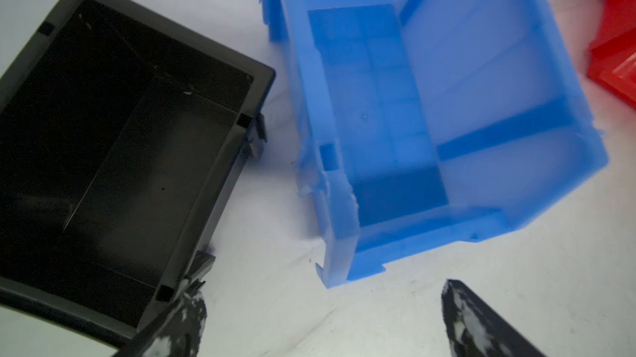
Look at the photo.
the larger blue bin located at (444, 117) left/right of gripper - Right
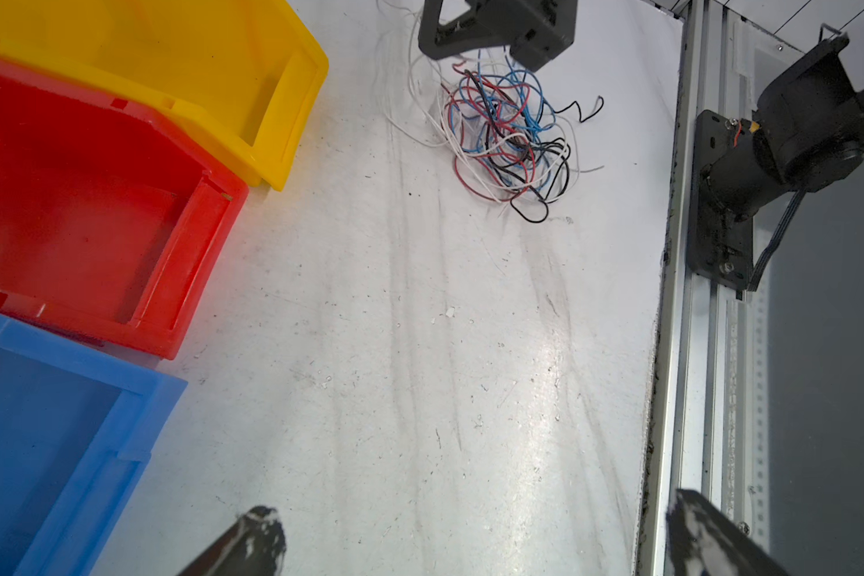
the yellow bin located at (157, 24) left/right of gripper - Left
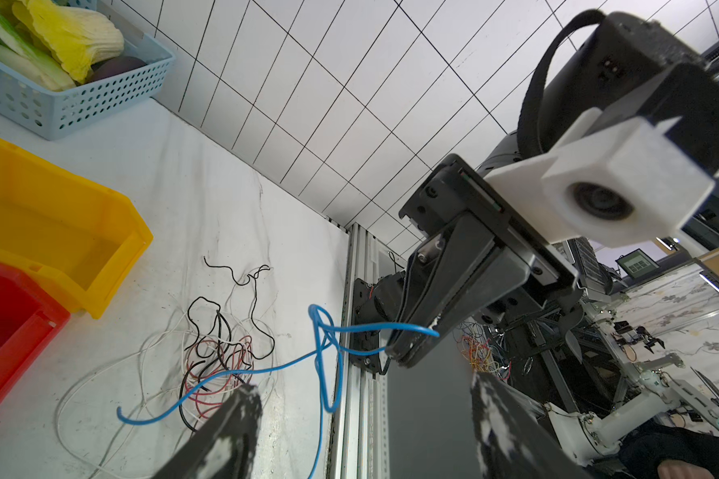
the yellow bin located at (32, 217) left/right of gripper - Left
